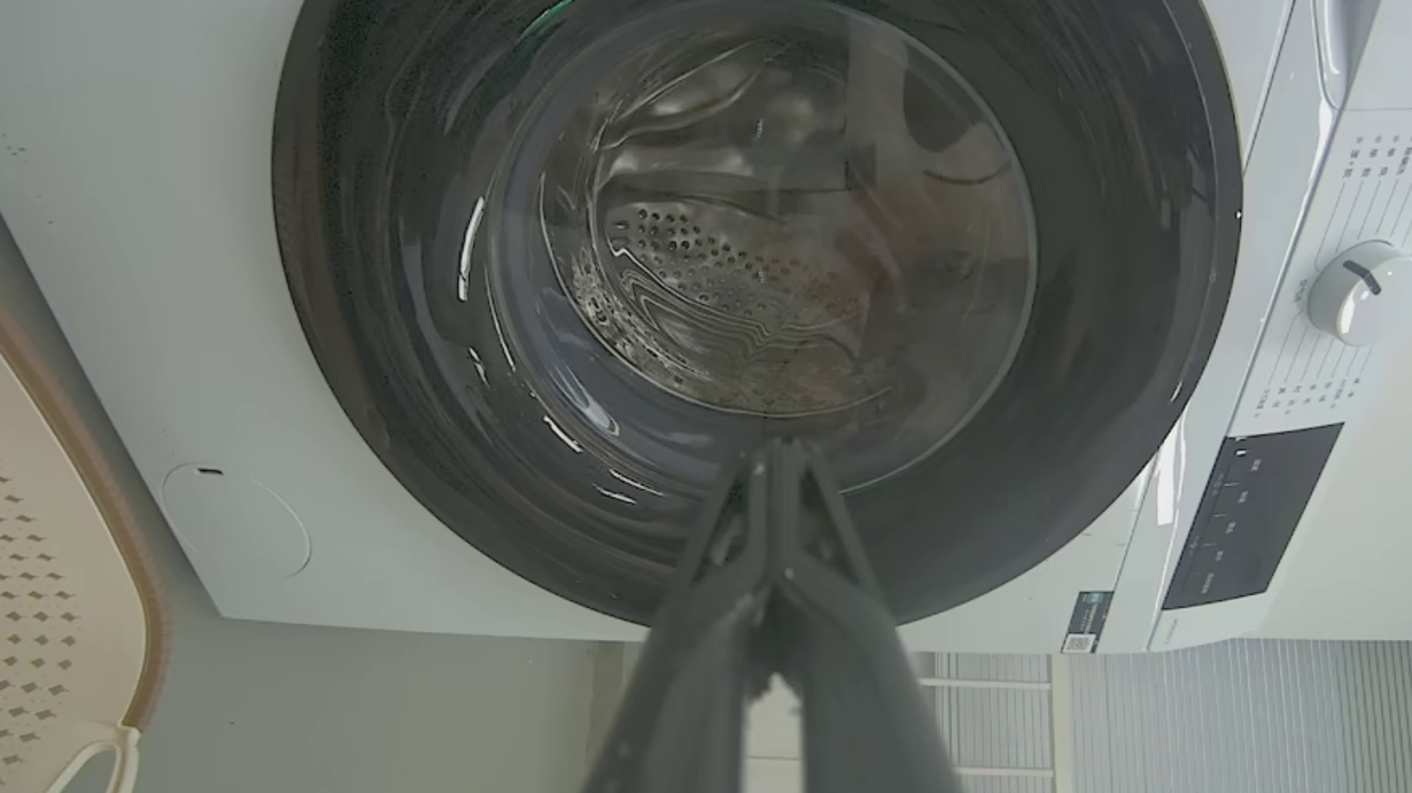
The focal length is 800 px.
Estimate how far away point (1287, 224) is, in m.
0.418
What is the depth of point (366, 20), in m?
0.353
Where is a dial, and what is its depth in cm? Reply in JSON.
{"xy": [1367, 288], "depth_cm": 42.1}
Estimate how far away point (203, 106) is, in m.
0.411
